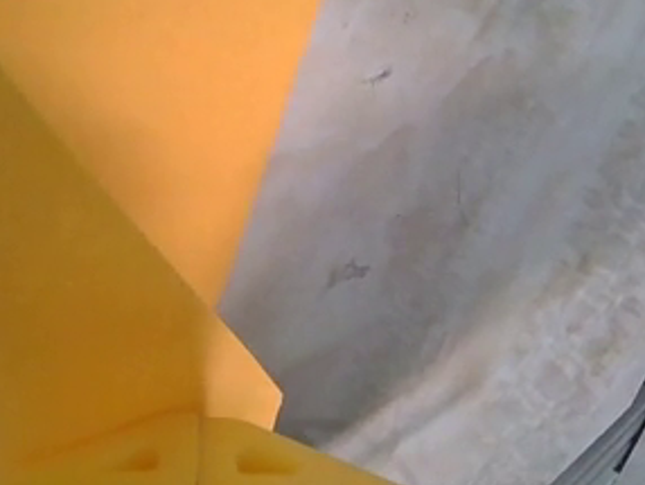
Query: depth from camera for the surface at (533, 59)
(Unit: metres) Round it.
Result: ~0.19m
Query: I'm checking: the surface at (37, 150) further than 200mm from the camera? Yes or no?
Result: No
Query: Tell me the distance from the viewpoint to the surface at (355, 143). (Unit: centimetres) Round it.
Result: ~15cm
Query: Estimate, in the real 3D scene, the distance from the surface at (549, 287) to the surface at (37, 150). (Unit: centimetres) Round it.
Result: ~24cm
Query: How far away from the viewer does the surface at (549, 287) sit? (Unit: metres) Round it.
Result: ~0.30m
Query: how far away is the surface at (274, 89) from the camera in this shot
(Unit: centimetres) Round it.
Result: ~12cm
